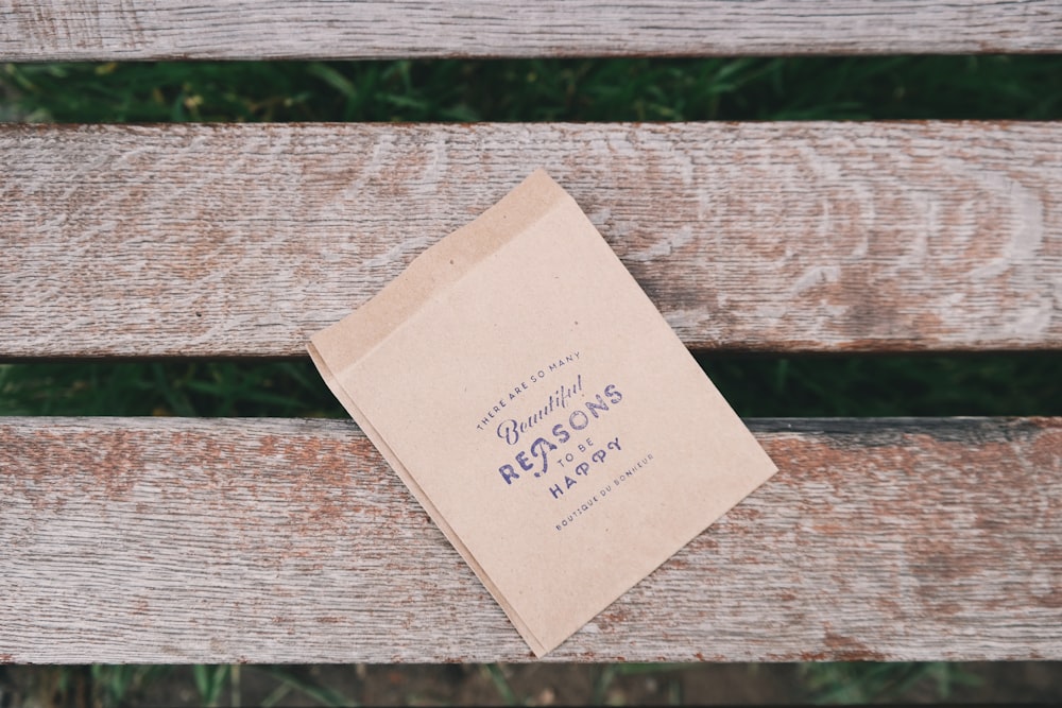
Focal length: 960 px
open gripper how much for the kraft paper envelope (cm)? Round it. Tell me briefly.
About 12 cm across.
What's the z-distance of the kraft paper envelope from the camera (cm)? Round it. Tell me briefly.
Estimated at 38 cm.
